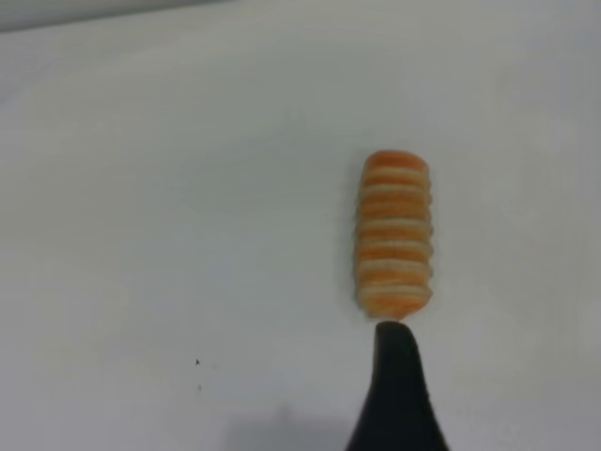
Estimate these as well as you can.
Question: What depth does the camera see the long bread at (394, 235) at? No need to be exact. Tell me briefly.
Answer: The long bread at (394, 235) lies at roughly 19 inches from the camera.

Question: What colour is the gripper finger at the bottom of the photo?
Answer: The gripper finger is black.

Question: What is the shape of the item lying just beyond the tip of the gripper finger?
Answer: It is an elongated, rounded rectangle with ridges across it.

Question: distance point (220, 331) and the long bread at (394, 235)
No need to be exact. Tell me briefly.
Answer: Between point (220, 331) and the long bread at (394, 235), the distance is 7 inches.

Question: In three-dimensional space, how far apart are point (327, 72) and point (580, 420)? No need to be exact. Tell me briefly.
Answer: The actual distance between point (327, 72) and point (580, 420) is close to 15 inches.

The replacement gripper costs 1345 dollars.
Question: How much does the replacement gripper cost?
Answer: The replacement gripper costs 1345 dollars.

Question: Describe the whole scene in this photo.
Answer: A ridged, bread-like item lies on a plain, pale surface. A dark gripper finger reaches in from the bottom edge, close to the item. A few tiny dark specks are also visible on the surface.

